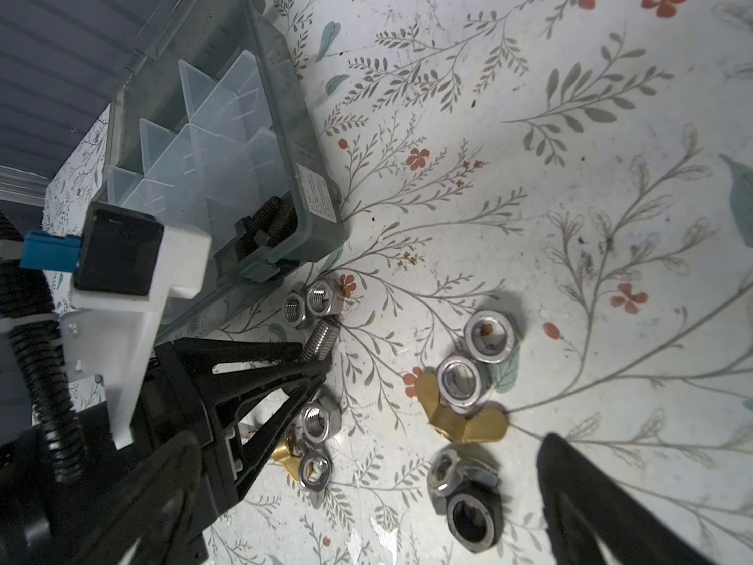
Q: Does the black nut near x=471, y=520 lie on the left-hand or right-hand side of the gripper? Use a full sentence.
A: In the photo, the black nut near x=471, y=520 is found to the right of the gripper.
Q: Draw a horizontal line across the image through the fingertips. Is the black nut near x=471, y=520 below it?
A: Yes.
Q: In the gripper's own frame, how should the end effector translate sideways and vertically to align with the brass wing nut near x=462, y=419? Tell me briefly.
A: It's 5 centimetres right and 5 centimetres down.
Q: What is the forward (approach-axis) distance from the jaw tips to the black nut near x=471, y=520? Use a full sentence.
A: Along the tool axis, the black nut near x=471, y=520 sits beyond the tool tip by 3 centimetres.
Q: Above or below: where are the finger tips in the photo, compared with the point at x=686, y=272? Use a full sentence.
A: The finger tips appear below the point at x=686, y=272 in the photo.
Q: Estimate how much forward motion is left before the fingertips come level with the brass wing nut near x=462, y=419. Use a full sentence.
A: The fingertips would come level with the brass wing nut near x=462, y=419 after a forward move of 5 centimetres.
